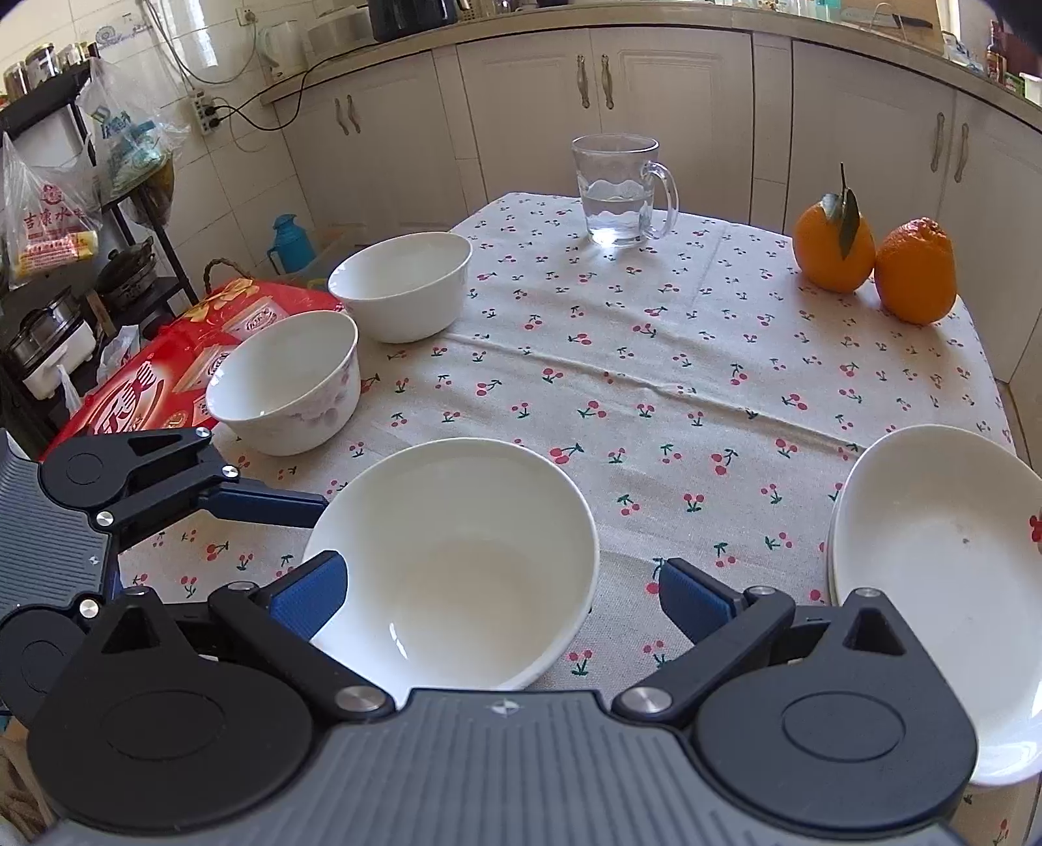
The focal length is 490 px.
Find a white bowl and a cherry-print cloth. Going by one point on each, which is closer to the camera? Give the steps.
White bowl: pixel (410, 304), depth ≈ 30.8 cm
Cherry-print cloth: pixel (710, 397), depth ≈ 27.2 cm
Comparison: 27.2 < 30.8
Closer to the camera: cherry-print cloth
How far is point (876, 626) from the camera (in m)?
0.068
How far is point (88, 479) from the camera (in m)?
0.142
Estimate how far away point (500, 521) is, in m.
0.178
